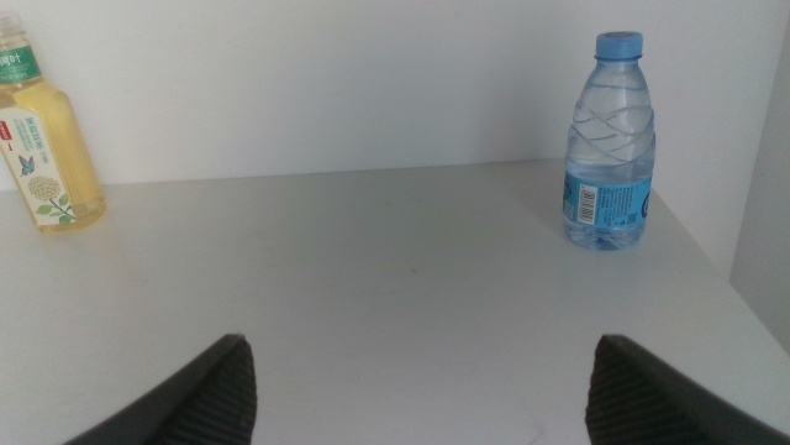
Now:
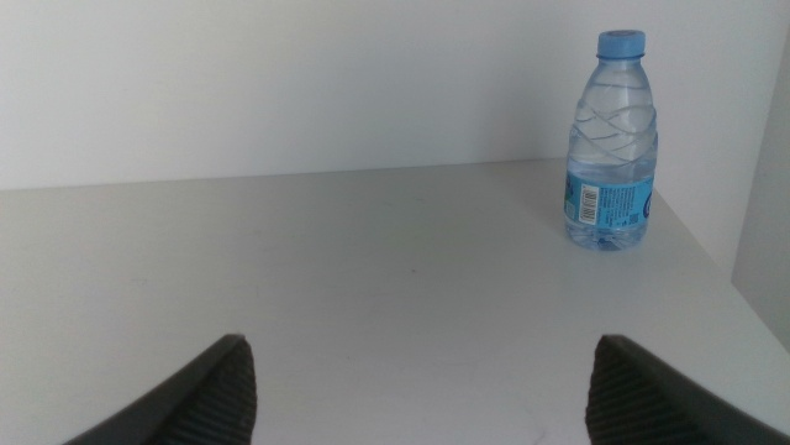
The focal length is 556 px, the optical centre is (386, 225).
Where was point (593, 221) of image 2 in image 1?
[591, 221]
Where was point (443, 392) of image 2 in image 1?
[443, 391]
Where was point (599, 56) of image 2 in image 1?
[597, 57]
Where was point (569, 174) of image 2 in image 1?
[568, 175]
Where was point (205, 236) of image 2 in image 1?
[206, 237]
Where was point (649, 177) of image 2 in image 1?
[647, 177]
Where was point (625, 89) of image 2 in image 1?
[623, 90]
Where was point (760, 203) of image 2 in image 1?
[758, 203]
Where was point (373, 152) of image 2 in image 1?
[373, 153]
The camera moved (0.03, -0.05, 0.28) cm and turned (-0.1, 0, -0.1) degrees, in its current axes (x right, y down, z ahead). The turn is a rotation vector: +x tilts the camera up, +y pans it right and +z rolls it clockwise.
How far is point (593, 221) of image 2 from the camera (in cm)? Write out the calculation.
In image 1: (591, 221)
Lens distortion: small
Without the rotation = (591, 221) rotated by (0.1, 0, 0.1) degrees = (591, 220)
Parallax in x = 591 − 593 = -2 px, too small to triangulate
Estimated depth ≈ 43.3 cm
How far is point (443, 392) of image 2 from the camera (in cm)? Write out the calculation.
In image 1: (443, 391)
Lens distortion: small
Without the rotation = (443, 391) rotated by (0.1, 0, 0.1) degrees = (443, 390)
Parallax in y = 390 − 392 = -2 px, too small to triangulate
Estimated depth ≈ 32.9 cm
